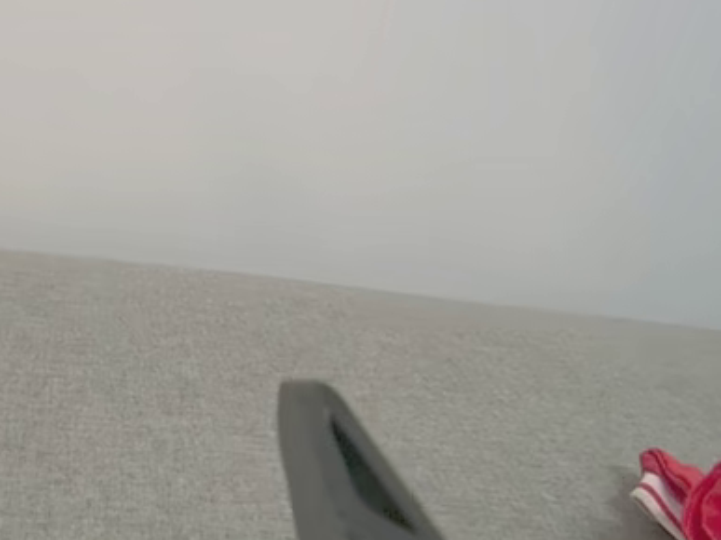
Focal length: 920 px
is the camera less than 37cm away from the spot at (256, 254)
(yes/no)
no
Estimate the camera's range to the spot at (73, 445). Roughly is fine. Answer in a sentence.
The spot at (73, 445) appears at a camera distance of 29cm.
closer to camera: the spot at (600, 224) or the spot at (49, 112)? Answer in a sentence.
Between the spot at (600, 224) and the spot at (49, 112), the one that comes first in depth is the spot at (49, 112).
